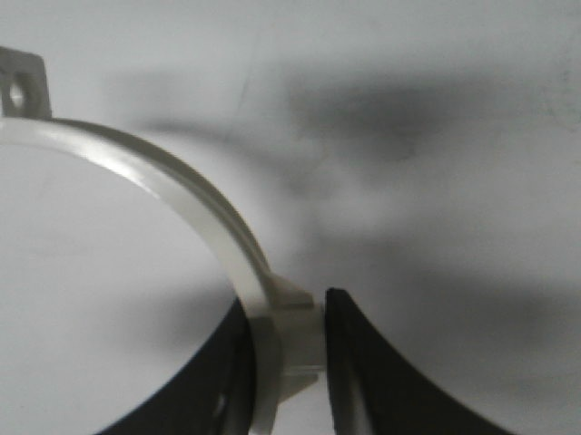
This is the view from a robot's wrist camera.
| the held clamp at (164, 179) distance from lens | 4.0 inches |
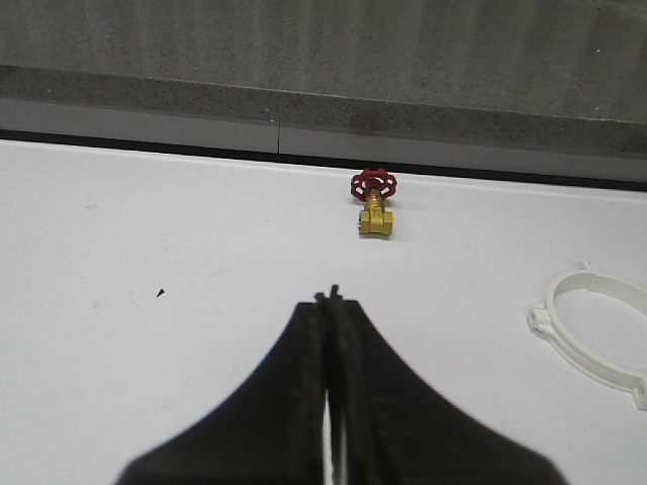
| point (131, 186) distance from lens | 22.0 inches |
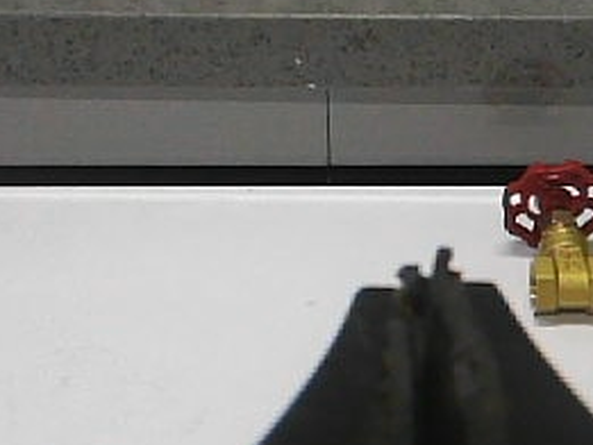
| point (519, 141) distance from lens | 23.2 inches |
